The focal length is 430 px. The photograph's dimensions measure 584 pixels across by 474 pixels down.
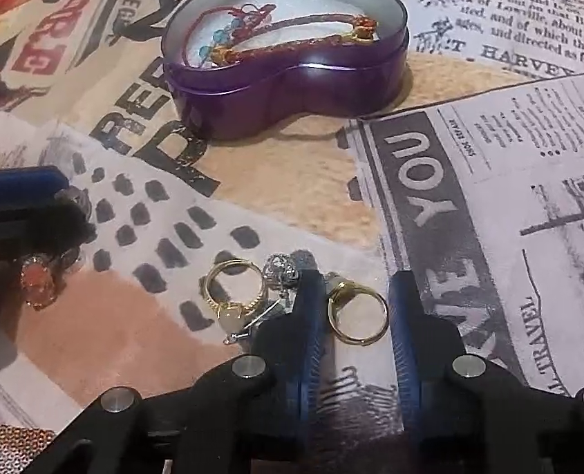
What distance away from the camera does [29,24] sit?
0.835ft

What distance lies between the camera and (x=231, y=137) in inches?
6.46

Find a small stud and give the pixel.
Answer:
[253, 322]

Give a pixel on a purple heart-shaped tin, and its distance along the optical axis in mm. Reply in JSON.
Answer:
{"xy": [288, 90], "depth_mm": 152}

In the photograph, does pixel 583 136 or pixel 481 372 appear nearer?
pixel 481 372

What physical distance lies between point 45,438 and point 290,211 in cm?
10.7

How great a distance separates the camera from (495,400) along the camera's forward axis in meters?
0.067

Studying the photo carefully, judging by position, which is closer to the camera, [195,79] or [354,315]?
[354,315]

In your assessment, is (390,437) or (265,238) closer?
(390,437)

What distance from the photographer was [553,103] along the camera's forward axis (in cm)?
15.1

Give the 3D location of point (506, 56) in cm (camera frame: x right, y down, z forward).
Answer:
(10.0, -8.4, 16.9)

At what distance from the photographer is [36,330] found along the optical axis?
11.6 cm

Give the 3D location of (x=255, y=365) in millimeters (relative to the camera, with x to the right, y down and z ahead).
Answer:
(-8, 26, 84)

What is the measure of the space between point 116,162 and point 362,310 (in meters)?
0.110

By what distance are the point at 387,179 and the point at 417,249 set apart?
0.030 meters

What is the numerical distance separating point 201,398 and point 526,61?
191mm

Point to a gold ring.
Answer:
[359, 311]

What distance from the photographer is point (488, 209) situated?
0.425 ft

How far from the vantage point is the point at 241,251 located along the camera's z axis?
13.8 cm

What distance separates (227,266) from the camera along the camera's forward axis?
0.446 ft
